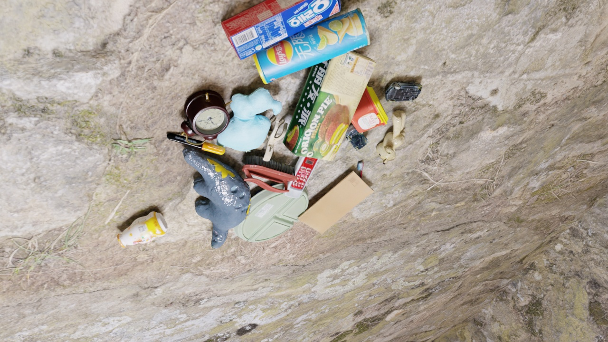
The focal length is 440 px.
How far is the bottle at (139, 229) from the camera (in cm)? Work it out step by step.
Edge pixels: (118, 242), (164, 219)
Actual span across the view ≈ 12.0 cm
Span in the image = √((164 - 118)² + (242 - 219)²) = 51 px
Distance from the camera = focal length × actual span / span in the image = 440 × 12.0 / 51 = 103.5 cm
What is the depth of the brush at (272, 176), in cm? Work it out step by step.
Edge pixels: (243, 162), (296, 178)
Actual span across the view ≈ 13.4 cm
Span in the image = √((296 - 243)² + (178 - 162)²) = 55 px
Distance from the camera = focal length × actual span / span in the image = 440 × 13.4 / 55 = 107.2 cm
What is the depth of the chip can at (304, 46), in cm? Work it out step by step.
Edge pixels: (256, 67), (366, 25)
Actual span across the view ≈ 21.8 cm
Span in the image = √((366 - 256)² + (67 - 25)²) = 118 px
Distance from the camera = focal length × actual span / span in the image = 440 × 21.8 / 118 = 81.3 cm
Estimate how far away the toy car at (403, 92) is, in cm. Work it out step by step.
Edge pixels: (384, 91), (421, 91)
Actual span across the view ≈ 8.8 cm
Span in the image = 421 - 384 = 37 px
Distance from the camera = focal length × actual span / span in the image = 440 × 8.8 / 37 = 104.6 cm
